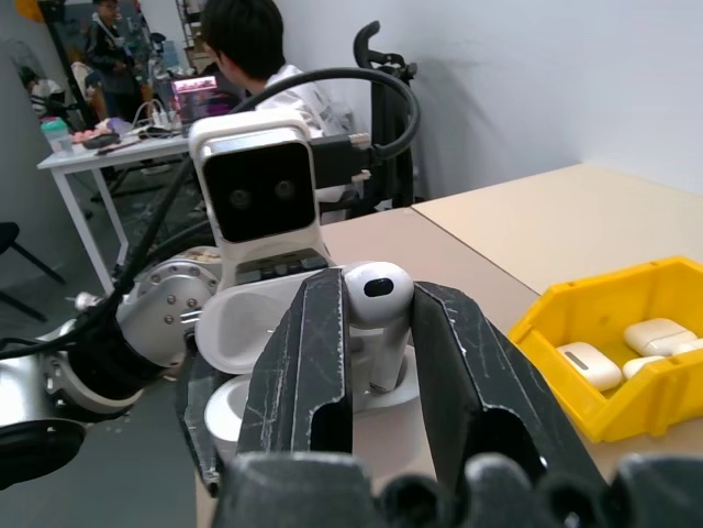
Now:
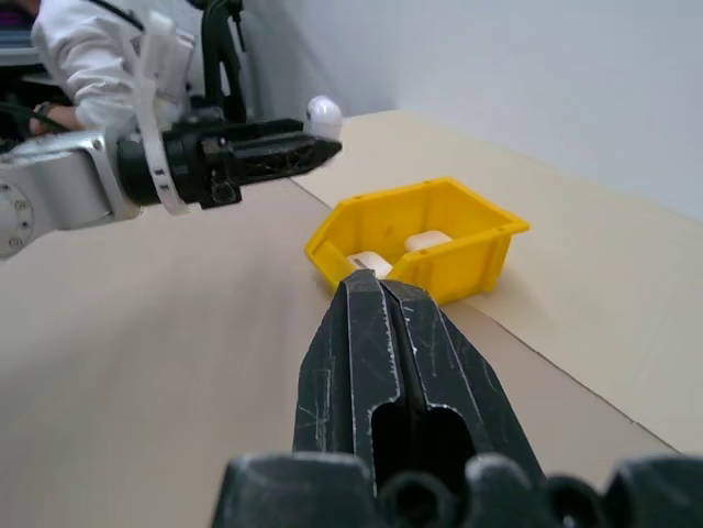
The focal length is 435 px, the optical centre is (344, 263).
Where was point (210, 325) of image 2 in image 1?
hidden
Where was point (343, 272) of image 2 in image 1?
[555, 370]
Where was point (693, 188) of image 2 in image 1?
out of view
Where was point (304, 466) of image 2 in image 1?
on the gripper
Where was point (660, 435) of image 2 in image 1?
out of view
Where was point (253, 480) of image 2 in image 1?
on the gripper
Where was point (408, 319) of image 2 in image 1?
on the gripper
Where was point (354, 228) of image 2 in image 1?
[564, 317]
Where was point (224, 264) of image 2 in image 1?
hidden
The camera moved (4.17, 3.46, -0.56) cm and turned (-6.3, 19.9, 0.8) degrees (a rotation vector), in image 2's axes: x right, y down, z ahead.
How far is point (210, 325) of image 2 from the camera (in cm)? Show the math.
Match in image 1: hidden, so can't triangulate
Depth ≈ 38.0 cm
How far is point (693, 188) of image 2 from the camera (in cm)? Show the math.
Match in image 1: out of view, so can't triangulate
Depth ≈ 56.9 cm
